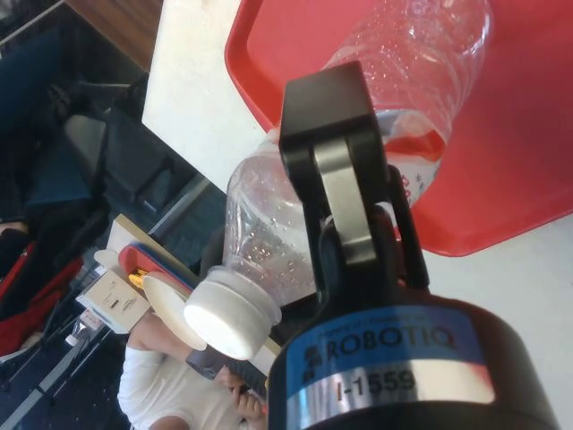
Checking: how far is the point at (286,23) from my camera right now? [centimetres] Round it. Don't use digits.
forty centimetres
distance the point at (88,60) and the point at (4,121)
[centimetres] Round it. Don't use digits.
fifty-six centimetres
Checking: how far is the point at (88,60) from my camera right now? [centimetres] Round it. Don't use digits.
two hundred thirty-seven centimetres
How far is the point at (4,121) from where the picture was taken? [centimetres] Round it. Don't use digits.
one hundred ninety-six centimetres
